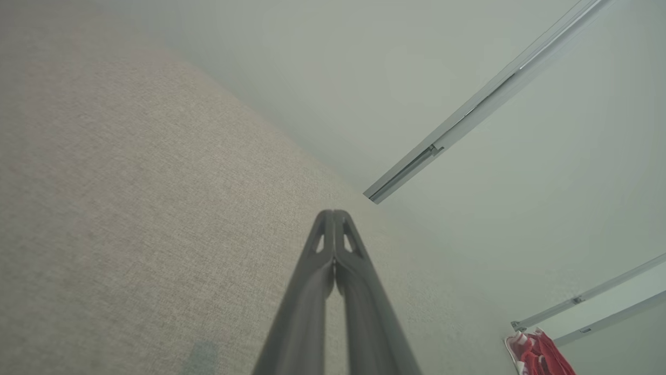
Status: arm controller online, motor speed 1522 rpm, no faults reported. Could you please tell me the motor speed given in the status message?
1522 rpm
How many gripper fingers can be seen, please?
There are two gripper fingers.
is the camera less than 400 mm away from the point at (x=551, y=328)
No.
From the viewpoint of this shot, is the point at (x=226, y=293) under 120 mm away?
No.
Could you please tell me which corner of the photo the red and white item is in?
The bottom right corner
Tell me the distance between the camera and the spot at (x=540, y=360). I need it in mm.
442 mm.
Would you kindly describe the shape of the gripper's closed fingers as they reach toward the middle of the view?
Tapered, like a narrow wedge
